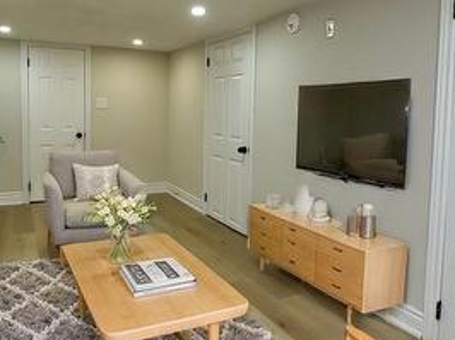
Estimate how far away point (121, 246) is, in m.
2.406
